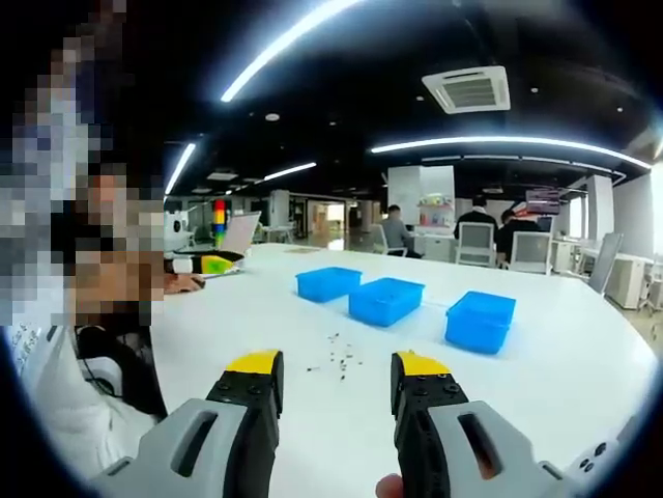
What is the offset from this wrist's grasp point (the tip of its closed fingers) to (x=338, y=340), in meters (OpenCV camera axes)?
(-0.009, 0.106, 0.243)

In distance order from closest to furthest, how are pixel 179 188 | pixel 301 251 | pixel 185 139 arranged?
pixel 301 251
pixel 185 139
pixel 179 188

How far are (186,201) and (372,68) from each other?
5.242 meters

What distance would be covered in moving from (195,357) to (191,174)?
594.1 centimetres

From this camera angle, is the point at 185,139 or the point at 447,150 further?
the point at 447,150

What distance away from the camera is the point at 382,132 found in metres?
3.381

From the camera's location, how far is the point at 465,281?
0.714 m

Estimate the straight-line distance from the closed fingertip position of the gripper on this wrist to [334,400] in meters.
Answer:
0.160

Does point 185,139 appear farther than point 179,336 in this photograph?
Yes

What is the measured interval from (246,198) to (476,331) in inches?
218.19

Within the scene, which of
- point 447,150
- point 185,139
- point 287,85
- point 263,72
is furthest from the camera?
point 447,150

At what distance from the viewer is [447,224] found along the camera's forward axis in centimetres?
367.9

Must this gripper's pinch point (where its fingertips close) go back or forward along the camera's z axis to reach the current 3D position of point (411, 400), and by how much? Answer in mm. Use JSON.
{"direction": "back", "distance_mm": 63}

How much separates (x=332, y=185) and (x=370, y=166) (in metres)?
1.014

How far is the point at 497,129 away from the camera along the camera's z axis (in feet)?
7.763

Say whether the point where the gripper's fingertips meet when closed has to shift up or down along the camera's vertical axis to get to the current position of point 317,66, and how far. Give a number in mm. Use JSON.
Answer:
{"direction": "up", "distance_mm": 2081}

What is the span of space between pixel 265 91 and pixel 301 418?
3.159 meters

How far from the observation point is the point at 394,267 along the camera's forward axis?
990 mm

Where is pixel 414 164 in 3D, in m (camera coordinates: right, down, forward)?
(1.878, -2.079, 4.744)

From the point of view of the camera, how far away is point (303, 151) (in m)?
4.386

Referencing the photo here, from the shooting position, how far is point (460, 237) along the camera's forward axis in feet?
7.871

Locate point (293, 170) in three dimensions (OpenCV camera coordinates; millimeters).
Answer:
(-983, -1829, 4695)

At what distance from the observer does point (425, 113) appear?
8.324 ft

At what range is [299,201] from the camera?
4.806 m

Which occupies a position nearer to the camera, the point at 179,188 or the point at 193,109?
the point at 193,109

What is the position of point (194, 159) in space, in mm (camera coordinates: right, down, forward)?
(-3269, -2102, 3919)

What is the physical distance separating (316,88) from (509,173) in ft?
15.871
